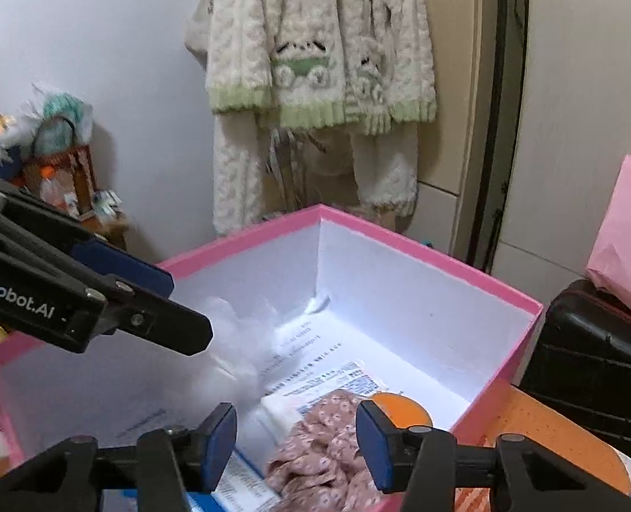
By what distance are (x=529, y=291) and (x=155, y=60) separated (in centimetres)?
130.1

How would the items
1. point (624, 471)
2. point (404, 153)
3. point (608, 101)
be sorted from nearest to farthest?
point (624, 471), point (608, 101), point (404, 153)

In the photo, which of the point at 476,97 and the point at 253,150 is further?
the point at 476,97

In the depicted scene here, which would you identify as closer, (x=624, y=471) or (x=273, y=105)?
(x=624, y=471)

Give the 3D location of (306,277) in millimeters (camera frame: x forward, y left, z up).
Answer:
(391, 9, -20)

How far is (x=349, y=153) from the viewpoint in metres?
1.319

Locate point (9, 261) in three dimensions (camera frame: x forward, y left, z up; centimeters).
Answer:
(9.7, 8.5, 0.2)

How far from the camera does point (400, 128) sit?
1.112 metres

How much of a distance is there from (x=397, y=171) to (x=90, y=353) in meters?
1.050

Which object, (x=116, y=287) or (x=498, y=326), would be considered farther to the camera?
(x=498, y=326)

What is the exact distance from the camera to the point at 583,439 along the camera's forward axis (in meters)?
0.279

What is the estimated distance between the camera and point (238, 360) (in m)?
0.288

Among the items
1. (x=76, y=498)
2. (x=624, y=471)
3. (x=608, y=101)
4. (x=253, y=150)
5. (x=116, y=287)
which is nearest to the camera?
(x=76, y=498)

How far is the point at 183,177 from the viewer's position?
147.1cm

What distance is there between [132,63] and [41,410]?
127.5cm

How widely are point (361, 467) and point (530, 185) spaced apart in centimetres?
85.4

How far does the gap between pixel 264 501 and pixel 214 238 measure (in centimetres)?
149.3

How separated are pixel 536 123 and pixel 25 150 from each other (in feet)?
4.218

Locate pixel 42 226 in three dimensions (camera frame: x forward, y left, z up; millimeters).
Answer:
(177, 132, 19)

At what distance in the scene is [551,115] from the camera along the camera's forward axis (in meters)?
0.786

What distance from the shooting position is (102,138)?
122.4 cm

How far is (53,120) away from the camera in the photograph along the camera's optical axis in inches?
39.29

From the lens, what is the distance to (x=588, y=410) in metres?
0.665
